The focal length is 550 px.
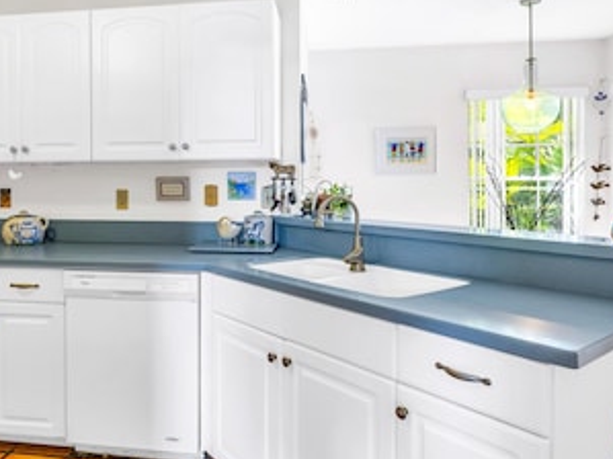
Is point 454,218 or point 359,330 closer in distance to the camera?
point 359,330

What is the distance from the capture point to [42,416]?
2417mm

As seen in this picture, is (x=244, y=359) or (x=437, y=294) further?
(x=244, y=359)

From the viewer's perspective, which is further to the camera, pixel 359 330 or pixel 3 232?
pixel 3 232

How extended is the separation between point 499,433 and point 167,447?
151 cm

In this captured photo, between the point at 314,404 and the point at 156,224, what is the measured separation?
61.1 inches

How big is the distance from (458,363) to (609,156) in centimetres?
449

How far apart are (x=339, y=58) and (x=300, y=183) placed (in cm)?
258

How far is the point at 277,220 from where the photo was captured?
2853 millimetres

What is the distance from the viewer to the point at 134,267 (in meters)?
2.30

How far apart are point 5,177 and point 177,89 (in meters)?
1.27

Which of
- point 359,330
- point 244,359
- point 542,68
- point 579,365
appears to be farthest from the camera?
point 542,68

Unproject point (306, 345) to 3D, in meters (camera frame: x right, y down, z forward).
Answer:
(-0.01, 0.38, 1.87)

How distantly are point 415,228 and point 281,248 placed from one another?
82 centimetres

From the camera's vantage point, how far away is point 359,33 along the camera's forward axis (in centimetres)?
453

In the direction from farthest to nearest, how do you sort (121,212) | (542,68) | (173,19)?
(542,68)
(121,212)
(173,19)

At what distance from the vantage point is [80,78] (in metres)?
2.60

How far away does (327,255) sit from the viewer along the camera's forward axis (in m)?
2.58

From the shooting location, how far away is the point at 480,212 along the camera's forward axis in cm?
539

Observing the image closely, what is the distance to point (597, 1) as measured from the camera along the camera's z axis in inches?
153

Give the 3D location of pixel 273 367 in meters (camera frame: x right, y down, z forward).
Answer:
(-0.13, 0.49, 2.01)

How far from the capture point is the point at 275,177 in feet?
9.55

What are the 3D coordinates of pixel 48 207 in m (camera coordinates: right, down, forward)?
(-1.51, -0.13, 3.03)
